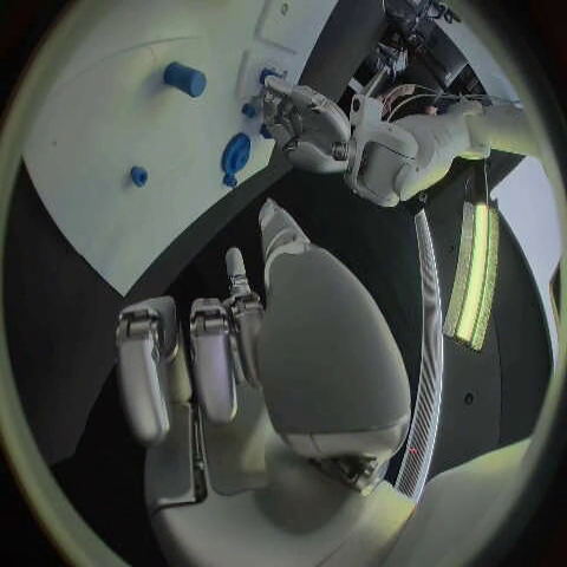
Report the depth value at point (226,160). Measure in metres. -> 0.214 metres
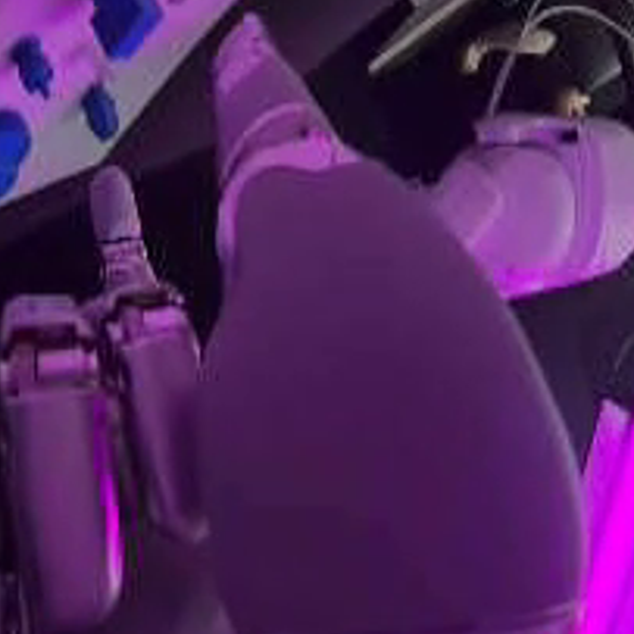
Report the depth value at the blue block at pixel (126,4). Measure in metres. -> 0.109 metres
